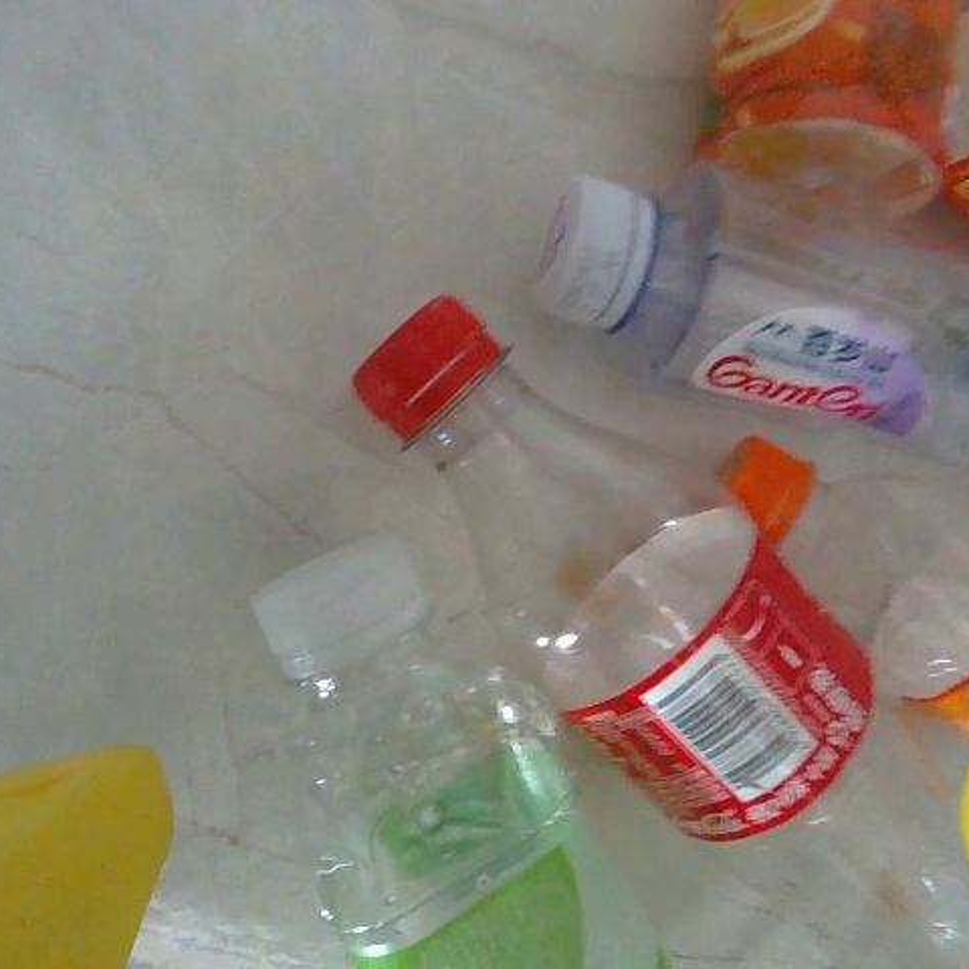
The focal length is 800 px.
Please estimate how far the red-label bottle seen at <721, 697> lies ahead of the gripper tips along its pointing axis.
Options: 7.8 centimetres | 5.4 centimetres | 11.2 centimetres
5.4 centimetres
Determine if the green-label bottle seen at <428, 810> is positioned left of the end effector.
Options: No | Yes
Yes
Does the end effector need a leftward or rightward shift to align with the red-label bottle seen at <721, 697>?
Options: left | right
right
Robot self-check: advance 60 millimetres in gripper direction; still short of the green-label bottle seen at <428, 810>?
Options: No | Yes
No
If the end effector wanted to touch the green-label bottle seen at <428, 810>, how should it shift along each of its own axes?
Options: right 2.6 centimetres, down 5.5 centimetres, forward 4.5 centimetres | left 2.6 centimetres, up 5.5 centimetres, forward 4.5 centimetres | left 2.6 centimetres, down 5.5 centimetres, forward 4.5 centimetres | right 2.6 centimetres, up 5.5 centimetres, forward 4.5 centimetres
left 2.6 centimetres, down 5.5 centimetres, forward 4.5 centimetres
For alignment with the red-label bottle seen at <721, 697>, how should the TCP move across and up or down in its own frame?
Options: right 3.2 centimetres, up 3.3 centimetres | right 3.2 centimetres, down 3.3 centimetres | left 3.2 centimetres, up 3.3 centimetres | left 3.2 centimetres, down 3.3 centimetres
right 3.2 centimetres, down 3.3 centimetres
